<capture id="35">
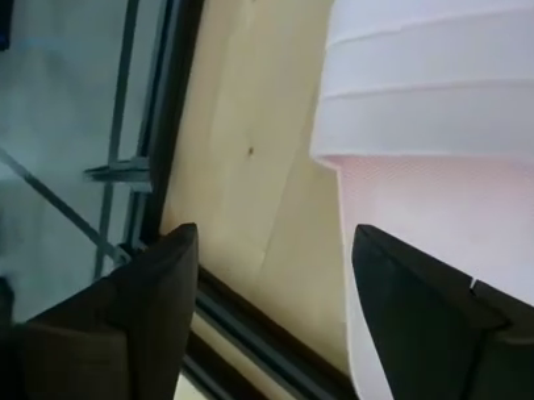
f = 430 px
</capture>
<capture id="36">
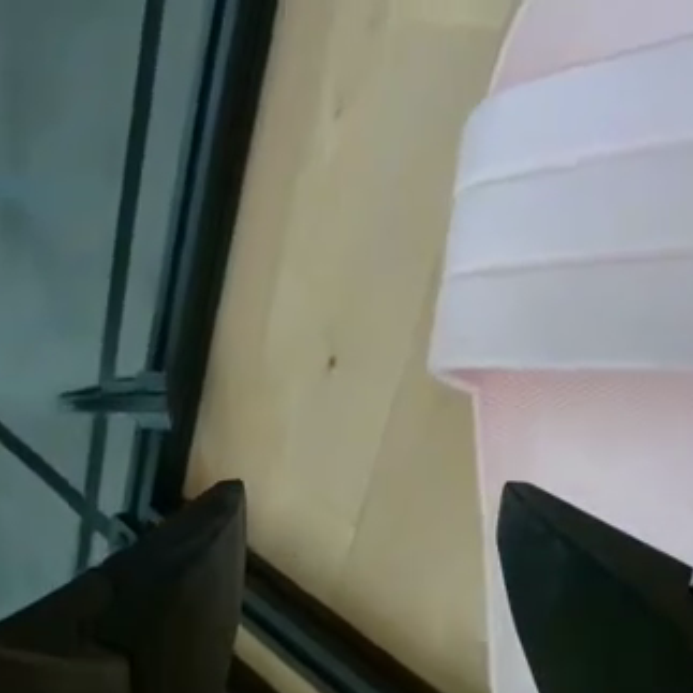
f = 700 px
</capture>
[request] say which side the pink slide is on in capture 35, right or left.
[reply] right
